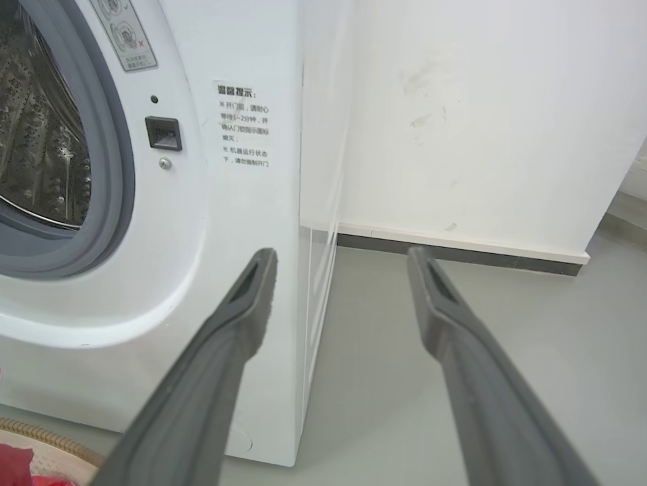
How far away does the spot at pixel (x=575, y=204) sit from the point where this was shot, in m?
The distance from the camera to the spot at pixel (x=575, y=204) is 0.792m.
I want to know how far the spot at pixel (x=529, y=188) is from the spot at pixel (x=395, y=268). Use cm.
The direct distance between the spot at pixel (x=529, y=188) and the spot at pixel (x=395, y=268) works out to 38.7cm.
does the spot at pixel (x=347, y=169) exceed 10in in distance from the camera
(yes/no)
yes
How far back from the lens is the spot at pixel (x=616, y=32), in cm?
The spot at pixel (x=616, y=32) has a depth from the camera of 59.4cm.
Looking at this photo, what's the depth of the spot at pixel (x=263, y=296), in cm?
The distance between the lens and the spot at pixel (x=263, y=296) is 9.4cm.
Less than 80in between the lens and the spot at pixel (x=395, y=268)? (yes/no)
yes
